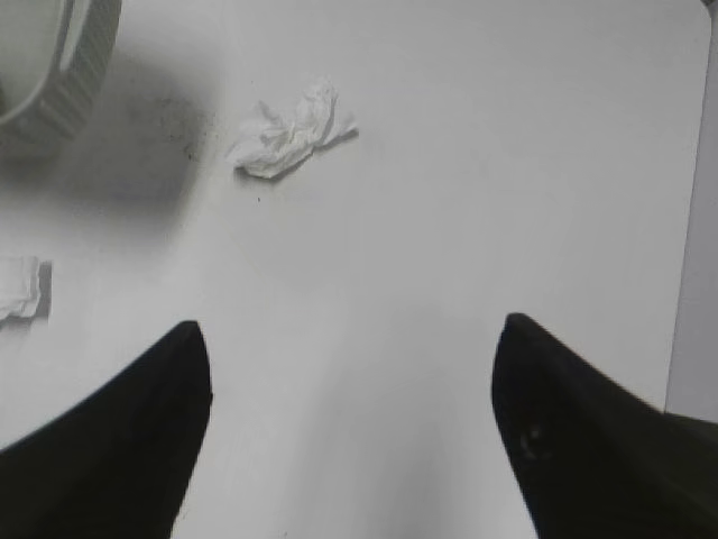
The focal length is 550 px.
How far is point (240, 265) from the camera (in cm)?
39.6
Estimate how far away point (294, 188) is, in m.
0.41
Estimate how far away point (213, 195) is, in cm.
39.8
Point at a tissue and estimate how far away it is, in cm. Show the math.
Location: (273, 143)
Opposite edges: (228, 162), (338, 98)
Size in the image = √((338 − 228)² + (162 − 98)²) = 127 px
True size ≈ 9.4 cm
Distance = focal length × true size ÷ size in the image = 550 × 9.4 ÷ 127 = 40.7 cm
